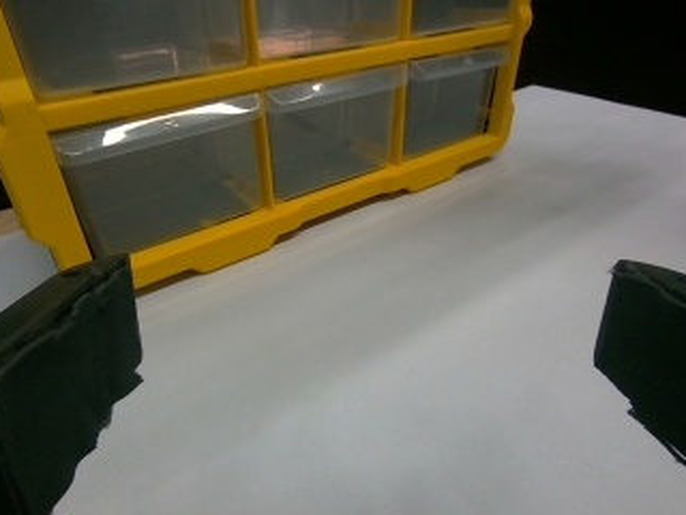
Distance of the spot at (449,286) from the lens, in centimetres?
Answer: about 29.7 centimetres
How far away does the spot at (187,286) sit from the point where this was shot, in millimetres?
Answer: about 296 millimetres
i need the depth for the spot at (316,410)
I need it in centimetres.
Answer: about 21.8 centimetres
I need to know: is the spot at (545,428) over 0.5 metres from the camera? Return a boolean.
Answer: false
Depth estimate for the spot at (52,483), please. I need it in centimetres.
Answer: about 6.5 centimetres
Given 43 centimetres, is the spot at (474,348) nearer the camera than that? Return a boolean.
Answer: true
